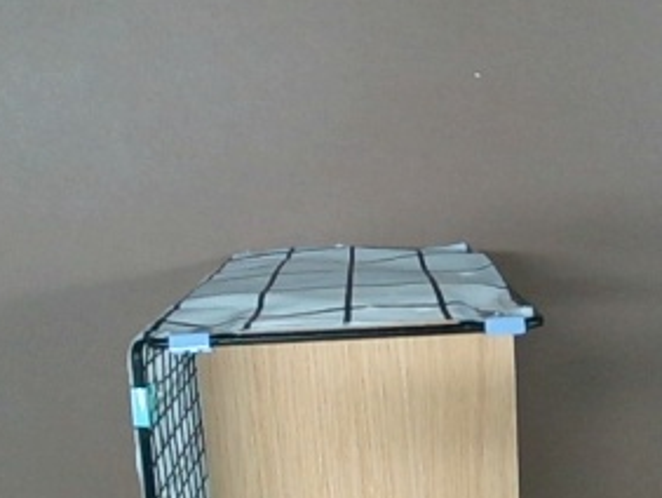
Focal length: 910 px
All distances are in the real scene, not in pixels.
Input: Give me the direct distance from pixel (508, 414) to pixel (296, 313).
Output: It's about 9.8 cm.
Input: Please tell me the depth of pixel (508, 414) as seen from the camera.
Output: Approximately 37.4 cm.
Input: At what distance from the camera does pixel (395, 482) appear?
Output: 38.4 cm from the camera.
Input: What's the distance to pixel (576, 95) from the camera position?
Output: Somewhere near 53.4 cm.
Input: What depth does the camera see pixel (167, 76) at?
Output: Around 54.6 cm.
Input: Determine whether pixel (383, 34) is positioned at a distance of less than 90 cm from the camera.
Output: yes
